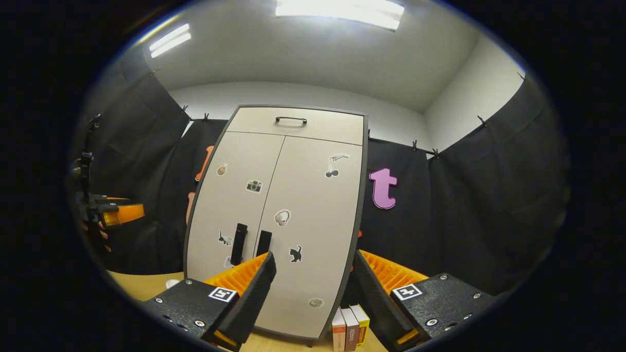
Q: Is the dark handle at (291,118) more in the foreground than the surface at (206,265)? Yes or no?
A: No
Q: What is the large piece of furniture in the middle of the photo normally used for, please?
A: Storing things
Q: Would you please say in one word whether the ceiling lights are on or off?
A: On
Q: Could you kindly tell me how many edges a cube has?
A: Twelve edges
Q: Between the tall beige shoe cabinet at (276,204) and the surface at (244,115), which is at greater depth? Answer in a sentence.
A: Of the tall beige shoe cabinet at (276,204) and the surface at (244,115), the one with the larger depth is the surface at (244,115).
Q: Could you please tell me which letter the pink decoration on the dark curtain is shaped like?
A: A lowercase t
